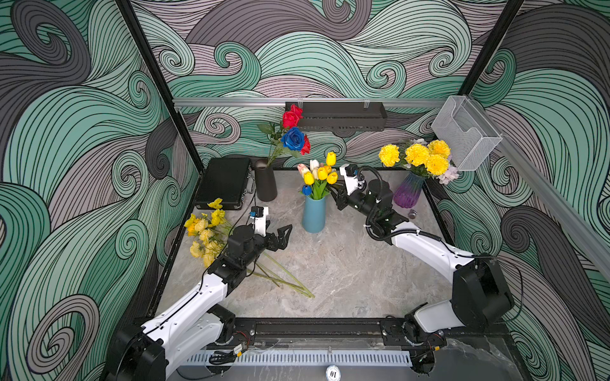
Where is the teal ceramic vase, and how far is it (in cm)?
(314, 209), 87.3 cm
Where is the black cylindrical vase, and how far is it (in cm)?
(264, 173), 98.0 cm
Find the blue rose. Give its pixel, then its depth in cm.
(294, 139), 70.4 cm
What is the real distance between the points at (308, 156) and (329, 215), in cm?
35.2
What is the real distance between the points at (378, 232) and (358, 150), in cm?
65.8
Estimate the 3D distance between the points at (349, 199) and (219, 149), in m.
0.774
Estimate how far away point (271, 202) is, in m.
1.103
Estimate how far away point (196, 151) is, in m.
1.176
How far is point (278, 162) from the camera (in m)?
1.247
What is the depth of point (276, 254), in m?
0.932
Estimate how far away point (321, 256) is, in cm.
92.5
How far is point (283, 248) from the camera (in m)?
0.724
